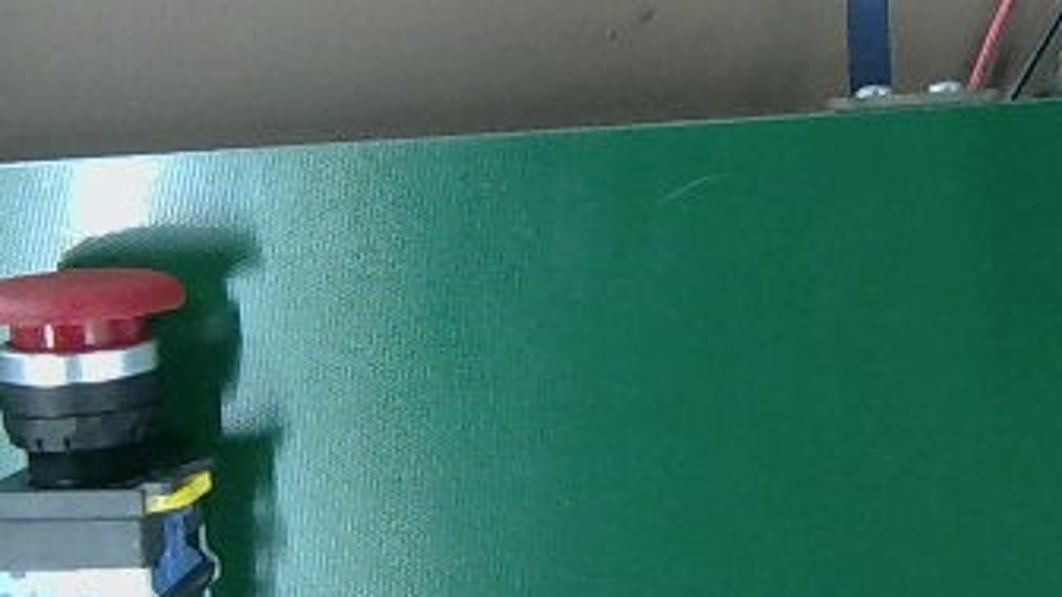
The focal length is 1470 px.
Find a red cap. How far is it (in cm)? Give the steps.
Location: (80, 307)
Opposite edges: (74, 270), (74, 352)
Apparent size = 352 - 270 = 82 px
Actual size ≈ 1.7 cm
Depth = focal length * actual size / apparent size = 1470 * 1.7 / 82 = 30.5 cm
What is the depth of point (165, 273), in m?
0.301
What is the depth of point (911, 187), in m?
0.294
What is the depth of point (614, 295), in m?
0.297
